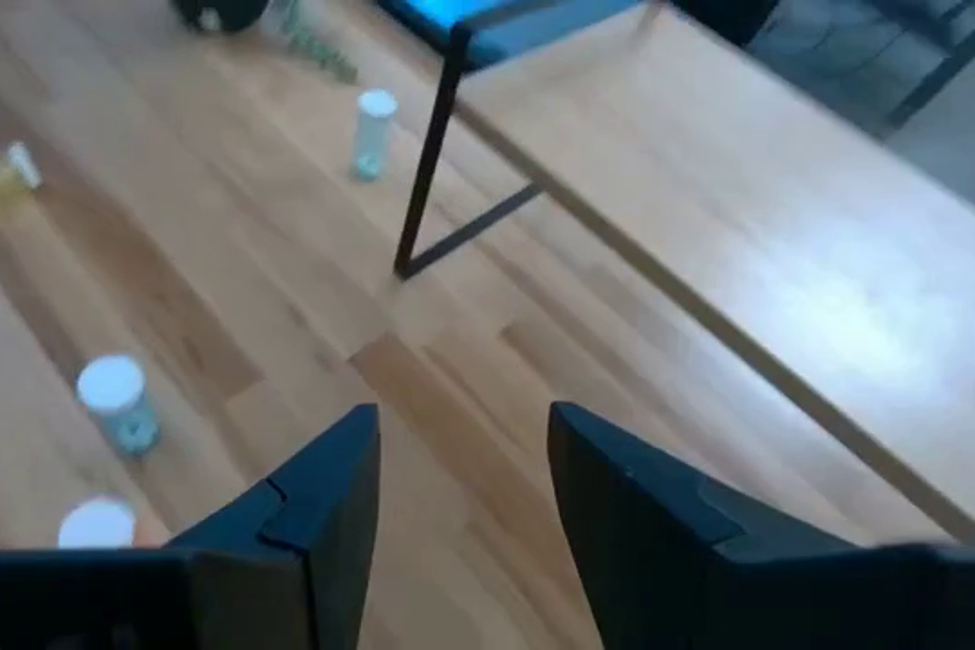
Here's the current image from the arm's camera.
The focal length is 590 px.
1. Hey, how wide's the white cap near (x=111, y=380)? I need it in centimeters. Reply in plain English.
Close to 2.8 centimeters.
